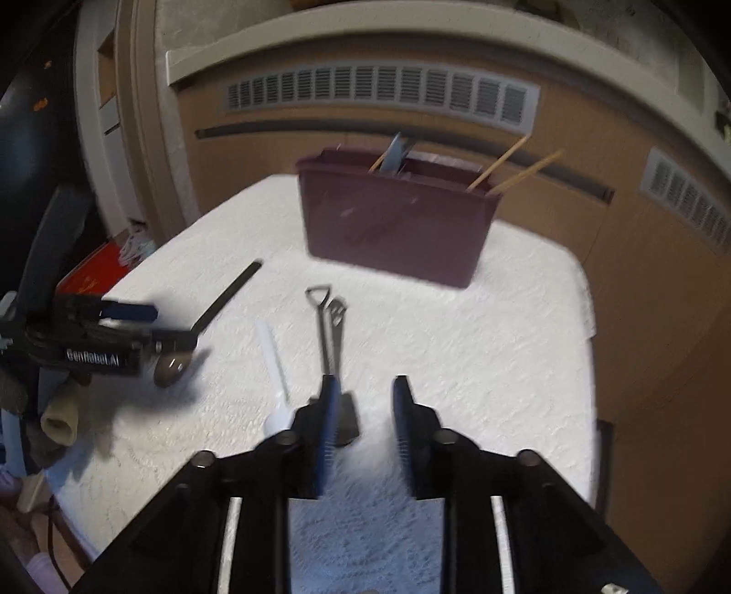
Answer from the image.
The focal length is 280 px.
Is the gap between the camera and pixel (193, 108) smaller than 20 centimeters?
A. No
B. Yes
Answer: A
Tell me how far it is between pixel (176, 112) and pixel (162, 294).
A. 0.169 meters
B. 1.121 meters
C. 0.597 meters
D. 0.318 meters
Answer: C
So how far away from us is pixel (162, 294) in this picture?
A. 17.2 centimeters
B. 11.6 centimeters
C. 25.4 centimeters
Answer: C
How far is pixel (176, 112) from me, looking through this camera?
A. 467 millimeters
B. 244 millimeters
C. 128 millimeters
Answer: A
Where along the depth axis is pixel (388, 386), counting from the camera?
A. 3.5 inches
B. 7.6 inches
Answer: B
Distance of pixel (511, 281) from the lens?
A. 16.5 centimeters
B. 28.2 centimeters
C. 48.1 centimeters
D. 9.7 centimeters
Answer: B
